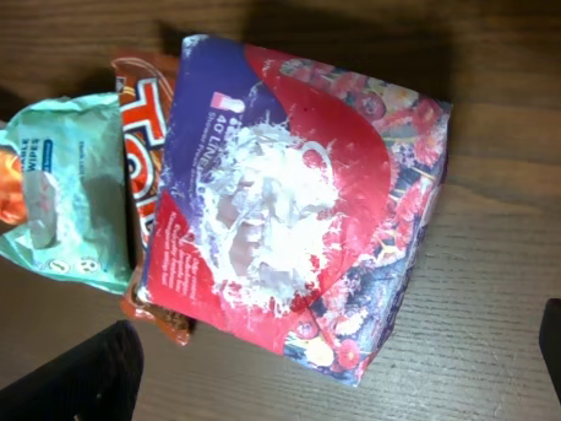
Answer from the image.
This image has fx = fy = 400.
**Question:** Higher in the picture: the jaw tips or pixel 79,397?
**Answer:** the jaw tips

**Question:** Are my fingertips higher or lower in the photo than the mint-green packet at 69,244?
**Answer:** lower

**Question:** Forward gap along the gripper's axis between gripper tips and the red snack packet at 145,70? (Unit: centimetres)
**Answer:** around 13.1 centimetres

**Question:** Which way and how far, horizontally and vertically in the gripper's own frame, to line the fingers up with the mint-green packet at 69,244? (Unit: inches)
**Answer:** left: 6.0 inches / down: 1.9 inches

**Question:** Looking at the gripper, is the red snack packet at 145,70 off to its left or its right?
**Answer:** left

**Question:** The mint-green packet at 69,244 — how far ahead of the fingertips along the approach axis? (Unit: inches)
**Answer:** around 4.9 inches

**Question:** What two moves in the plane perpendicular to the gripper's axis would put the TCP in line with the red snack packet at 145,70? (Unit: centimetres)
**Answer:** left: 9.1 centimetres / up: 4.7 centimetres

